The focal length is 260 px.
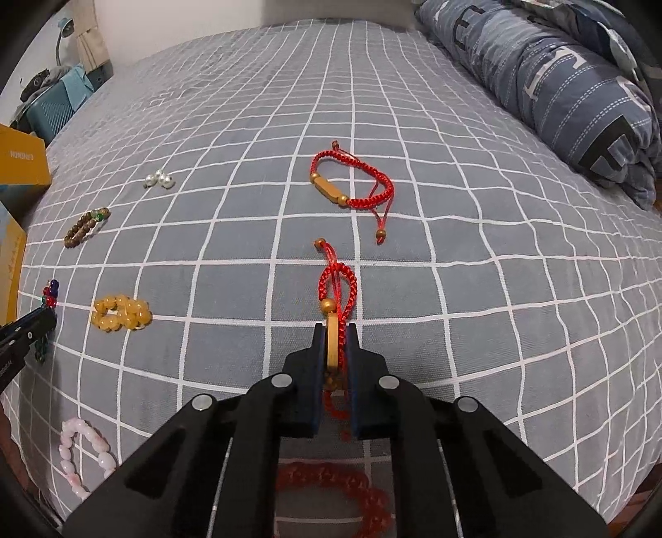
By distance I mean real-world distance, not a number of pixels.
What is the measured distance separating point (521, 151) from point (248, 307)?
0.356 m

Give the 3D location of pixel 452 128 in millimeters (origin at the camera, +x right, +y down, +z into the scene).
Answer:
(142, -176, 260)

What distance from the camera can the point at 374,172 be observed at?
18.8 cm

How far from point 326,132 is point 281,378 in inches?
9.34

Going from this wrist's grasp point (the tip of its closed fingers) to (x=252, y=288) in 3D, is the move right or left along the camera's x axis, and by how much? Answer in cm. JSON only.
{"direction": "left", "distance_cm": 5.0}

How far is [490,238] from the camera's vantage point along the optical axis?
162 millimetres

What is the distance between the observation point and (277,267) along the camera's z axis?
147mm

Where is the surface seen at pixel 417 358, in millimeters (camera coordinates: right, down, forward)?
(41, 46, 123)

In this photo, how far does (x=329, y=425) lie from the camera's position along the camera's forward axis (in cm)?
10.6

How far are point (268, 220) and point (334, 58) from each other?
547 millimetres

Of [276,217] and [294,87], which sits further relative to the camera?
[294,87]

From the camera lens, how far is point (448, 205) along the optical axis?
17.8cm

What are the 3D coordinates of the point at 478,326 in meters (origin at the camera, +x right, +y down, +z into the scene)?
(0.082, 0.033, 0.131)

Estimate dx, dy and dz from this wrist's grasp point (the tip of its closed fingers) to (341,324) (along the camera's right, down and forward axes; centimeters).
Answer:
(0.1, -0.9, -0.5)

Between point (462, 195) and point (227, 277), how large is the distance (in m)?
0.184

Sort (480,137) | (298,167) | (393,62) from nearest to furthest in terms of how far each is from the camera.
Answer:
(298,167) < (480,137) < (393,62)

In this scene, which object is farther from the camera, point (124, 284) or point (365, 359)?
point (124, 284)

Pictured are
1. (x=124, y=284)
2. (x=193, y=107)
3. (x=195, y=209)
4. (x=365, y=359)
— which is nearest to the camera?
(x=365, y=359)

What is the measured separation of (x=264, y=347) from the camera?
0.124 m

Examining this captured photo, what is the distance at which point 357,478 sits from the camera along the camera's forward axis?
0.292 feet

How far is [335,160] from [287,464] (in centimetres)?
21.7

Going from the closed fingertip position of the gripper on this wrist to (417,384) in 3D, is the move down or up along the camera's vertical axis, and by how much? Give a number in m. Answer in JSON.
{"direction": "down", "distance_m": 0.022}

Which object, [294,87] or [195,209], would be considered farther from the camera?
[294,87]

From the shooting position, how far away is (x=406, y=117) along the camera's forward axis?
0.880ft

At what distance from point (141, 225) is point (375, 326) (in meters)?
0.197

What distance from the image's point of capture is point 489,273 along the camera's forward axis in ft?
0.486

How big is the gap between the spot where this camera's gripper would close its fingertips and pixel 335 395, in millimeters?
30
